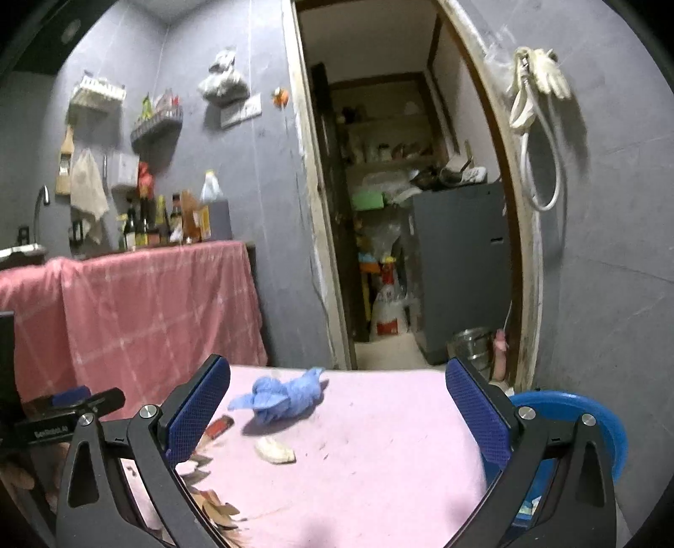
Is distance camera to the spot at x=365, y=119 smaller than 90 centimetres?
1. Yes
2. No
2
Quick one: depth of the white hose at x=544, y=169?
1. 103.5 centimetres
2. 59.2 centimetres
2
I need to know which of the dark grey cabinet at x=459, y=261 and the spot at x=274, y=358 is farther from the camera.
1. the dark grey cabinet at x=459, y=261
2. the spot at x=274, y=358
1
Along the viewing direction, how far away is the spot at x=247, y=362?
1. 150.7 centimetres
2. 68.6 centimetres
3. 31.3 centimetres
2
